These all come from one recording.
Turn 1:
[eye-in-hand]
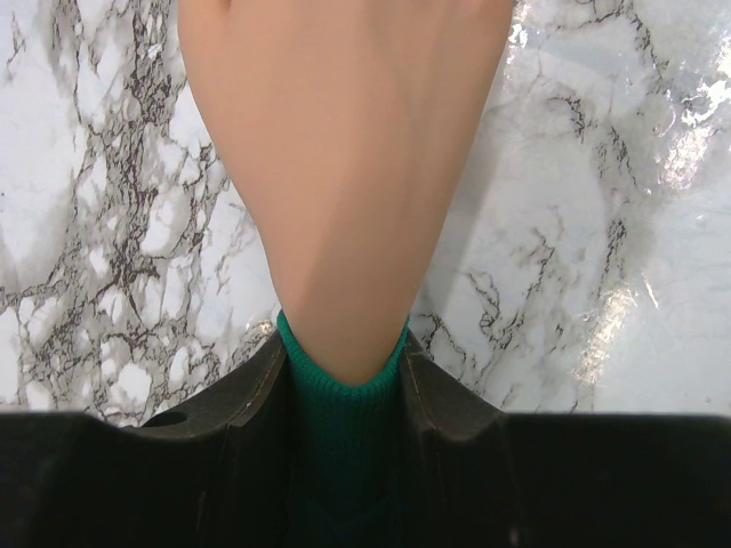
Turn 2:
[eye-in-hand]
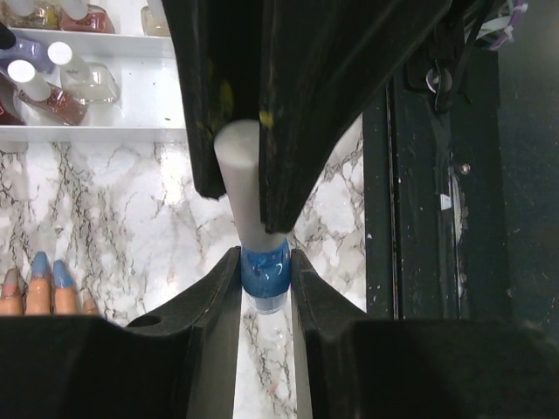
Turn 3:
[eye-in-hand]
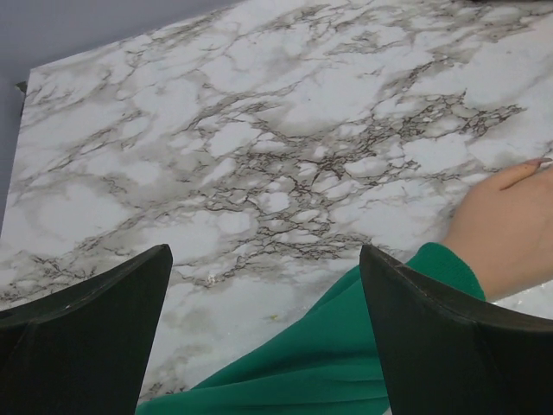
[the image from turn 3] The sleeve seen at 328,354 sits 199 millimetres from the camera.
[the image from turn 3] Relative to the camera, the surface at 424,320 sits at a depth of 87 millimetres.
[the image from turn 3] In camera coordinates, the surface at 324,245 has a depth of 292 millimetres.
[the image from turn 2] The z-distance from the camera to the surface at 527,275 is 364 millimetres.
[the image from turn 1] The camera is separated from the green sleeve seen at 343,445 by 111 millimetres.
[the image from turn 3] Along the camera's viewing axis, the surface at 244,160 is 350 millimetres out.
